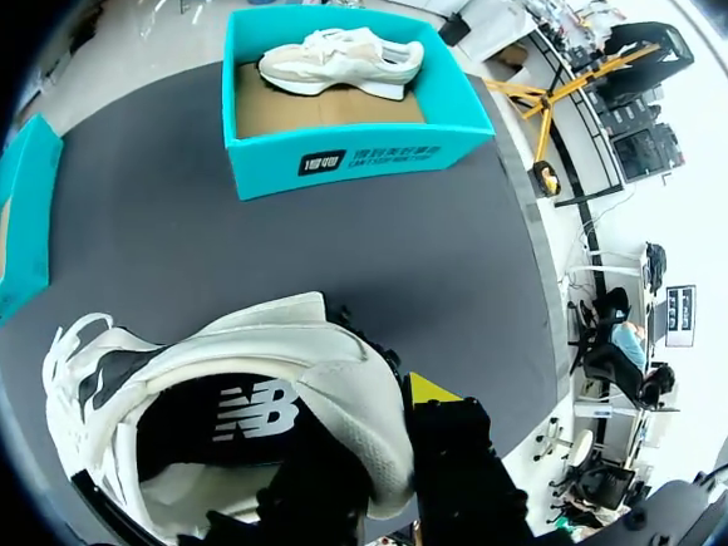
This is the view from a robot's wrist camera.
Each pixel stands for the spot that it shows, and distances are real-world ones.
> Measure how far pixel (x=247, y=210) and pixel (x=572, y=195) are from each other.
about 2.950 m
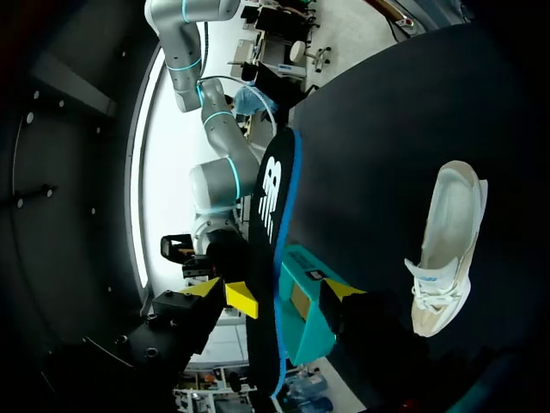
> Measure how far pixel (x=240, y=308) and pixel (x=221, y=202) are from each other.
about 0.248 m
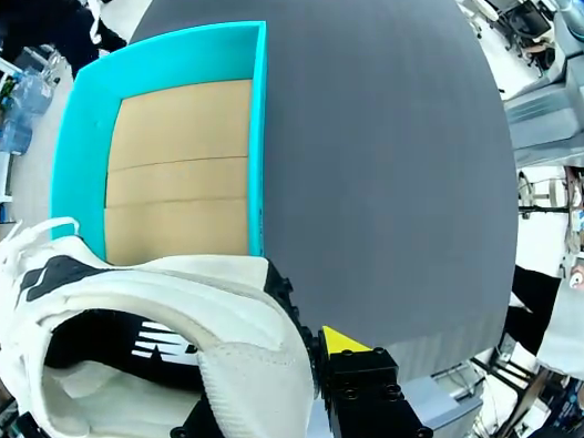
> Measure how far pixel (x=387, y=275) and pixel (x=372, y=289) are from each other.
about 0.036 m
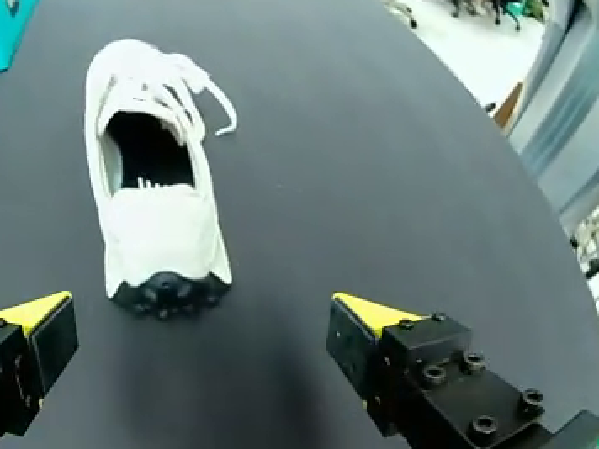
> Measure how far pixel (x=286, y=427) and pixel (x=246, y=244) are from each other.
about 0.147 m
